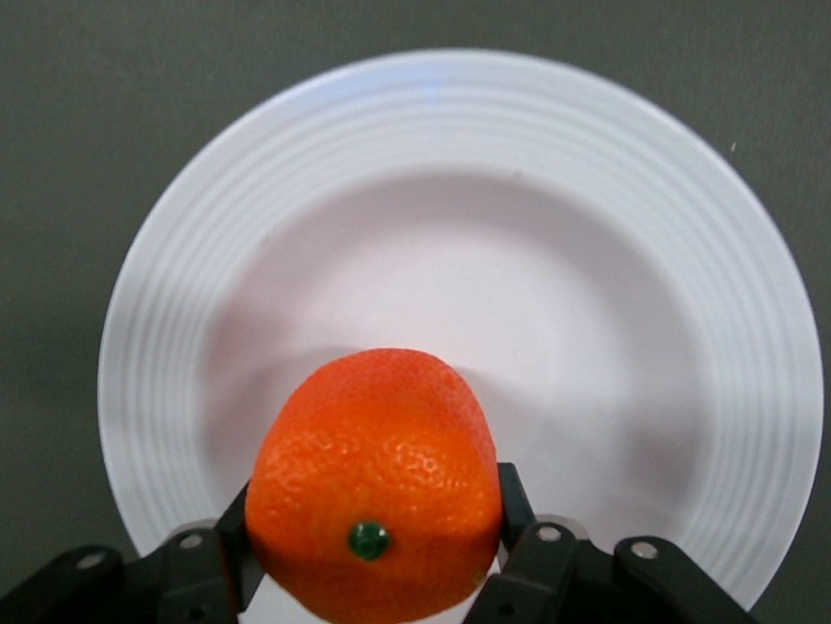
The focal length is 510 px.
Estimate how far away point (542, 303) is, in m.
0.167
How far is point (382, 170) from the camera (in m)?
0.147
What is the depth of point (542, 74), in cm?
13.6
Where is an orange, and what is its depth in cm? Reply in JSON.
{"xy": [373, 506], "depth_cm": 11.0}
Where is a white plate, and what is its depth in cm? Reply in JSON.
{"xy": [497, 213], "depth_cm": 15.6}
